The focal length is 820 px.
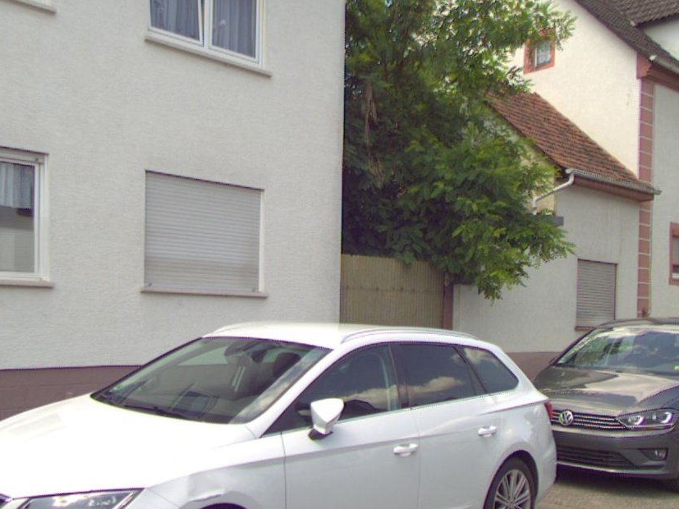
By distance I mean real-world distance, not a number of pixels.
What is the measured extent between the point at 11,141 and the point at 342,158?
533 centimetres

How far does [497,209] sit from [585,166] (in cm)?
455

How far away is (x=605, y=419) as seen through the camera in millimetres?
7752

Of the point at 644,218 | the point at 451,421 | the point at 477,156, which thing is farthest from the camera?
the point at 644,218

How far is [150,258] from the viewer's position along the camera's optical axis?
9708mm

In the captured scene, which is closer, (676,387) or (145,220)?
(676,387)

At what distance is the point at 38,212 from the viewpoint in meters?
8.68

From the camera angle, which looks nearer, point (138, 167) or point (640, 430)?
point (640, 430)

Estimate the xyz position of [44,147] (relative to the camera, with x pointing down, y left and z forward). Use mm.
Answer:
(-1130, 3215, 8681)

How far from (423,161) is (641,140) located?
24.4 ft

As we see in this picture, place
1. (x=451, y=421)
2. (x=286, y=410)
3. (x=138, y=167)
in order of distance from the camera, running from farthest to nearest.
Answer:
(x=138, y=167)
(x=451, y=421)
(x=286, y=410)

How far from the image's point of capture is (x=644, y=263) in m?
19.7

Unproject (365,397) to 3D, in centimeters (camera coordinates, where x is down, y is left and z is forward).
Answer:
(82, -15, 484)

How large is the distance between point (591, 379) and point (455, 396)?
3.58 metres

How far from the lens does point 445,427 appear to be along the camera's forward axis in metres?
4.89

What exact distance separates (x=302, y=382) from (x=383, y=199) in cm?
1027

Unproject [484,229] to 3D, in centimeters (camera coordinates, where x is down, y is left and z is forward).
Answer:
(-34, -213, 1278)

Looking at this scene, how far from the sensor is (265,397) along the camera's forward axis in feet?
13.6

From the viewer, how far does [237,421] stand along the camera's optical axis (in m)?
3.87

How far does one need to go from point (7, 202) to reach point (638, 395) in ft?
21.4

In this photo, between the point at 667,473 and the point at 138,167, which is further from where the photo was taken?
the point at 138,167

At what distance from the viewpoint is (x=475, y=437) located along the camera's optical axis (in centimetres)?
512

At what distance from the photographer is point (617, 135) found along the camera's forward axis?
66.0 feet
